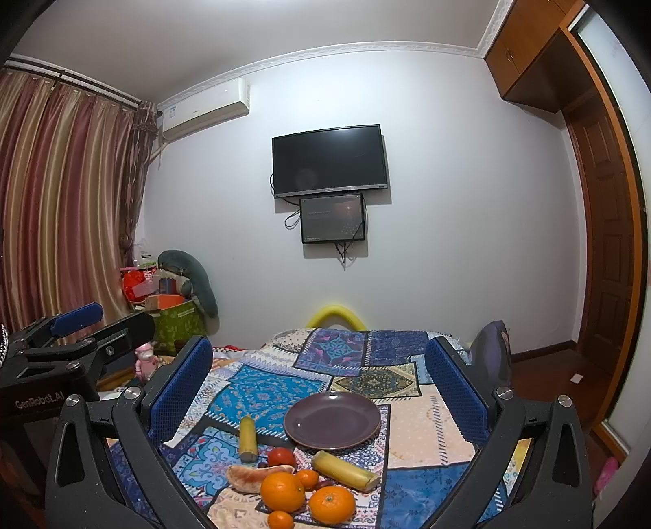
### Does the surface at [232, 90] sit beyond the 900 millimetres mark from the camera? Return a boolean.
true

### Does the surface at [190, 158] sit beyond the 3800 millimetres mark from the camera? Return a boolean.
false

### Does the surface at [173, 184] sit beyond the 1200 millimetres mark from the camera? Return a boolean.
true

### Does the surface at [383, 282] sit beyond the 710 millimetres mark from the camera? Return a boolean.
true

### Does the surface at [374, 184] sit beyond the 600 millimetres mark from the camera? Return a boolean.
true

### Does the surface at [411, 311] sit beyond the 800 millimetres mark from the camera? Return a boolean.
true

